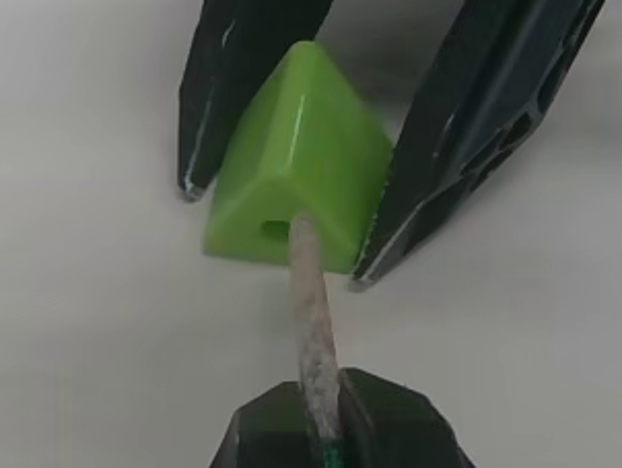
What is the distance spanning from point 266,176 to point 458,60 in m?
0.04

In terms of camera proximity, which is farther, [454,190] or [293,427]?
[454,190]

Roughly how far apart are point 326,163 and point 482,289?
36 millimetres

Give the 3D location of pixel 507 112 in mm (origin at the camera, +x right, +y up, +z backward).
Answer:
(31, 19, -133)

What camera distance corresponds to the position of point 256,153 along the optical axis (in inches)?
5.63

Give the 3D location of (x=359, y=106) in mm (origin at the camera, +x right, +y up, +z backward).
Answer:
(9, 23, -155)

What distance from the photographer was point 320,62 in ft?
0.49

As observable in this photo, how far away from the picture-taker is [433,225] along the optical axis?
14.4 centimetres

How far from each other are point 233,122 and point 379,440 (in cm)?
9.7

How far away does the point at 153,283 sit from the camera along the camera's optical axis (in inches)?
5.95

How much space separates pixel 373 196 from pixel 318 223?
0.02 metres

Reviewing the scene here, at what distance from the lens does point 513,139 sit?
13.9 centimetres

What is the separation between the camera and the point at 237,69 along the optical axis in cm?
15.6

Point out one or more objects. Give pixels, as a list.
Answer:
- lace (312, 299)

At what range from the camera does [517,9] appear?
0.442ft

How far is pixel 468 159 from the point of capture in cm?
13.4
